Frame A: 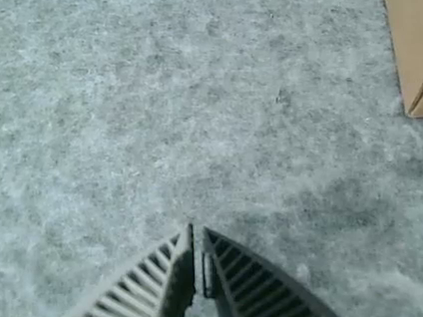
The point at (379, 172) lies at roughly 6.8 inches from the camera.
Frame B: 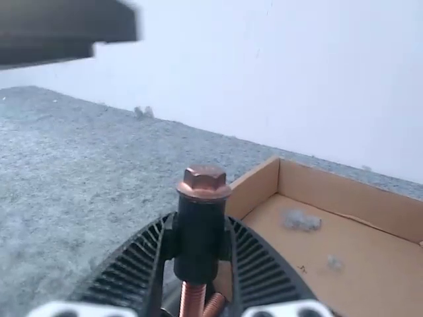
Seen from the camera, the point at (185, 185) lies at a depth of 4.2 inches.
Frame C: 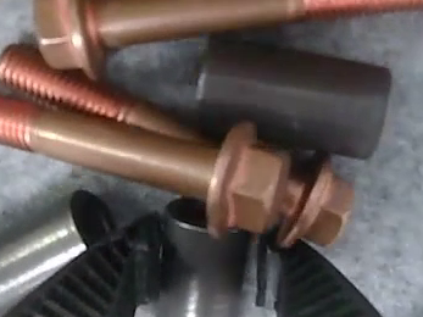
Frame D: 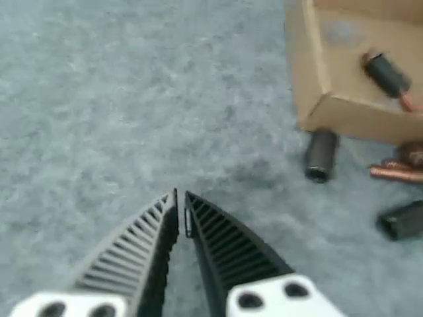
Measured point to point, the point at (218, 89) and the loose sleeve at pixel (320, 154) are 3.5 inches apart.
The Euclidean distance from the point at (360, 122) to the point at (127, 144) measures 6.1 inches.
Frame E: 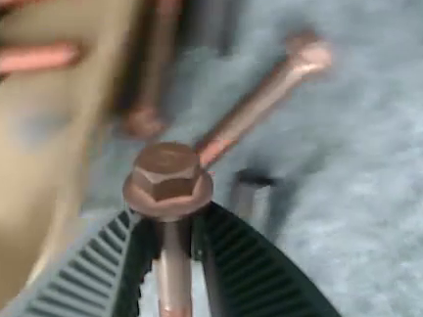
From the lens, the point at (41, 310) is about 3.3 inches away.
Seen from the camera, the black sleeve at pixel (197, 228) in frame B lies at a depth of 4.2 inches.
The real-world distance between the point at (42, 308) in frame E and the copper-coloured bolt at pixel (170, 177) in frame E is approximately 1.4 inches.
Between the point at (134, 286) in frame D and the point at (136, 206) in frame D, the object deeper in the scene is the point at (136, 206) in frame D.
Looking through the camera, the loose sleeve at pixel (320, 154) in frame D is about 7.7 inches away.
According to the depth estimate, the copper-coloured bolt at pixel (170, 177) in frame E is 3.9 inches from the camera.
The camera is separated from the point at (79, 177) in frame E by 5.5 inches.
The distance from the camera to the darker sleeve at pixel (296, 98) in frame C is 3.8 inches.
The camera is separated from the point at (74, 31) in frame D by 9.3 inches.
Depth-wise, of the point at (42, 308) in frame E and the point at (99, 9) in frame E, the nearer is the point at (42, 308) in frame E.
